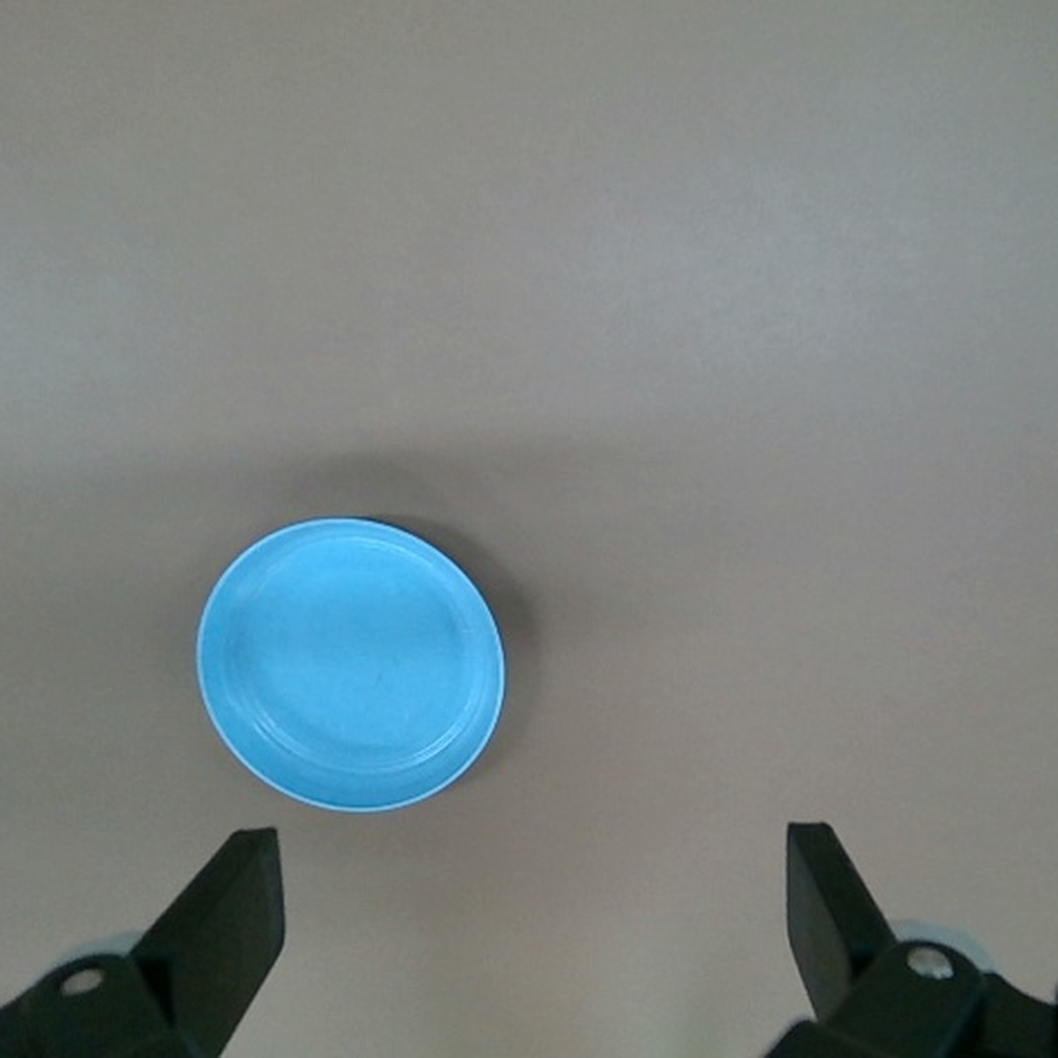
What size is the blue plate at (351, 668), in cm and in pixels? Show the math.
True span ≈ 19.8 cm
Opposite edges: (198, 665), (504, 665)
Span in pixels = 504 − 198 = 306 px
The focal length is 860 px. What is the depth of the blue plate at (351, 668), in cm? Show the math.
Distance = focal length × true span / span in pixels = 860 × 19.8 / 306 = 55.6 cm
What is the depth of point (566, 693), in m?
0.573
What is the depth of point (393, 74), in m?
0.502
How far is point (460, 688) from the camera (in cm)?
56.6
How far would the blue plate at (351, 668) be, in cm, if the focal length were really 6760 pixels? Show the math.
Distance = focal length × true span / span in pixels = 6760 × 19.8 / 306 = 437.4 cm
